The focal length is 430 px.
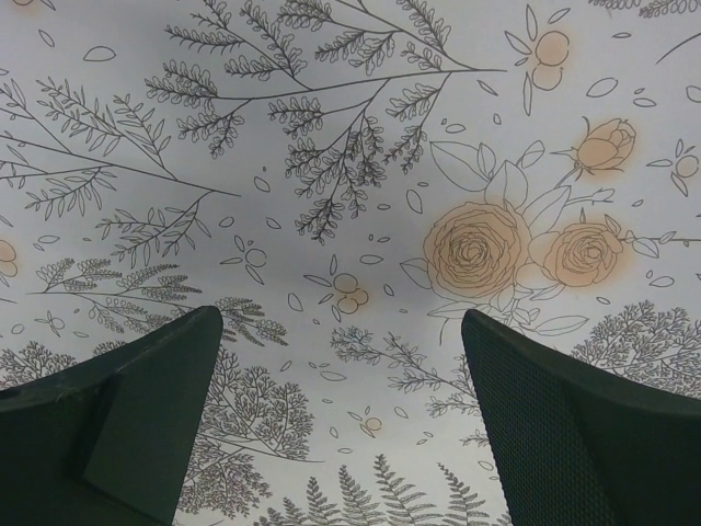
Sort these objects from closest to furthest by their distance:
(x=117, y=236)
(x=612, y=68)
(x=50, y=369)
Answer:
(x=612, y=68), (x=117, y=236), (x=50, y=369)

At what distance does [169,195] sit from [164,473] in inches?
3.86

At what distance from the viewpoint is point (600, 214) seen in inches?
6.10

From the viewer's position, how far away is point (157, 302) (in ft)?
0.591

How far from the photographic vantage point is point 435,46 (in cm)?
13.8

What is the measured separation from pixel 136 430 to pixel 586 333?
0.543 feet

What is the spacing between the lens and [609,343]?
175 millimetres

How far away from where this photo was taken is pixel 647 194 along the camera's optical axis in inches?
5.96

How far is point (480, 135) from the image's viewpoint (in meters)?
0.147

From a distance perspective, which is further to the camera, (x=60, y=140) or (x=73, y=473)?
(x=60, y=140)

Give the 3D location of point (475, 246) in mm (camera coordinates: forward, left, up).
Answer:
(162, -51, 8)

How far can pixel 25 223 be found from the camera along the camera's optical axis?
0.558ft

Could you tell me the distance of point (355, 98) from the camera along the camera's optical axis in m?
0.145

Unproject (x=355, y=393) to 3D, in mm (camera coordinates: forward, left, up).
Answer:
(191, -6, -57)

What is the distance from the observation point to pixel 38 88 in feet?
0.492

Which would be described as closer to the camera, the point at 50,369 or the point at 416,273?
the point at 416,273

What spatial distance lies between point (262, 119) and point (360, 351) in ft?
0.328

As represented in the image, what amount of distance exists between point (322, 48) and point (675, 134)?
12.2cm

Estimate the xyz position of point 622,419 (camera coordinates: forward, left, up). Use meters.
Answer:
(0.067, -0.044, -0.024)

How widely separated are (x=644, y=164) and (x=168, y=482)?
18.0 centimetres

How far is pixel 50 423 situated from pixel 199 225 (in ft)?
0.351

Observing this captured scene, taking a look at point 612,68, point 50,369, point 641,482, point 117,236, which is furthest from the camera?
point 50,369
